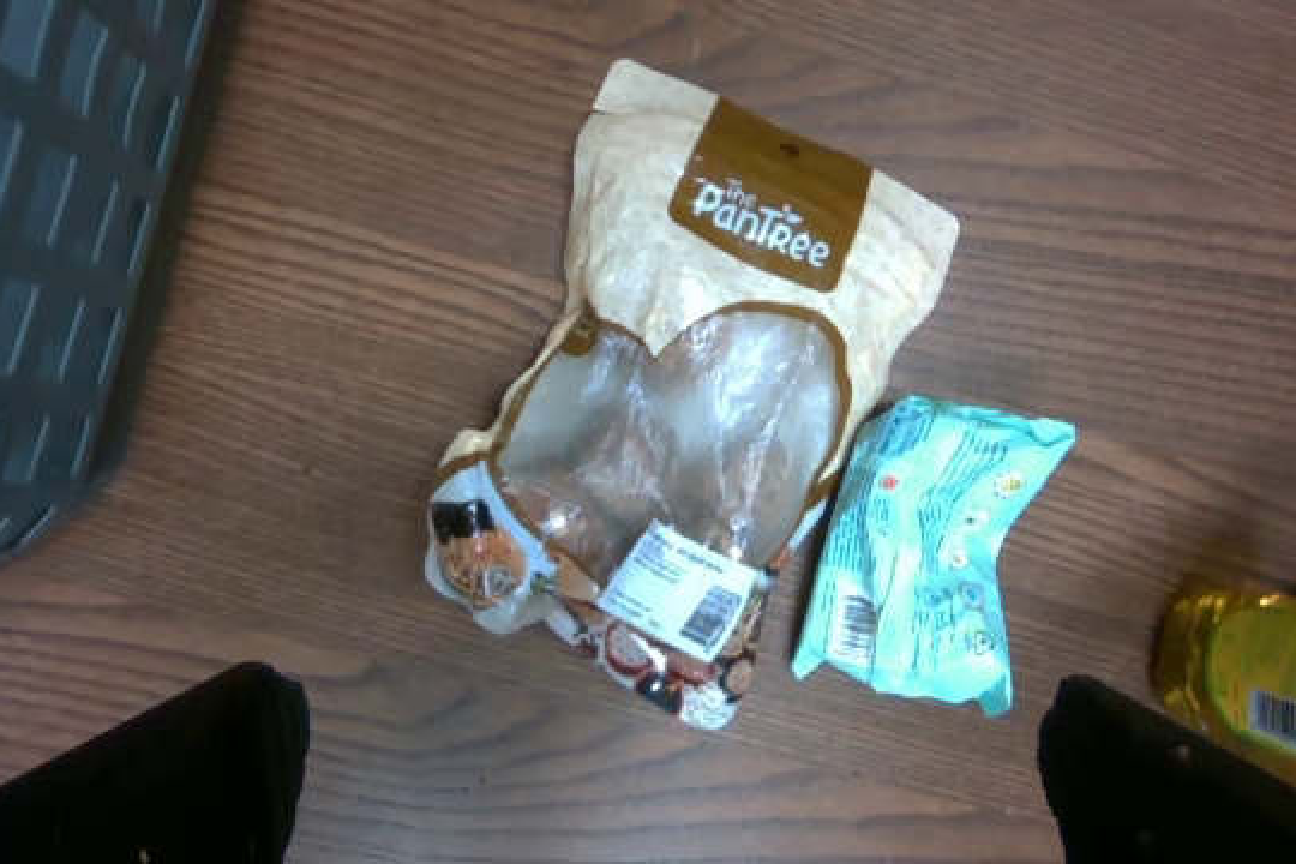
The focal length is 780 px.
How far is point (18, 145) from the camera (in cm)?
18.8
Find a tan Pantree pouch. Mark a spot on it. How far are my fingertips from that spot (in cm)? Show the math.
Where the fingertips would meet: pixel (659, 709), depth ≈ 9.5 cm
Tan Pantree pouch: pixel (625, 505), depth ≈ 27.7 cm
Forward = object depth − fingertip depth = 27.7 − 9.5 = 18.2 cm
Right of the fingertips ≈ -1.4 cm
Down from the fingertips ≈ -0.9 cm
Total distance = √(forward² + right² + down²) = √(18.2² + (-1.4)² + (-0.9)²) = 18.3 cm
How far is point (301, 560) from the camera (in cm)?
30.0
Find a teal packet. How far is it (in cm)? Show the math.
Position in the image: (956, 464)
Edges: (899, 694), (968, 407)
Span in pixels = √((968 − 899)² + (694 − 407)²) = 295 px
Real span ≈ 11.2 cm
Depth = focal length × real span / span in pixels = 780 × 11.2 / 295 = 29.6 cm
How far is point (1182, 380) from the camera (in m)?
0.331
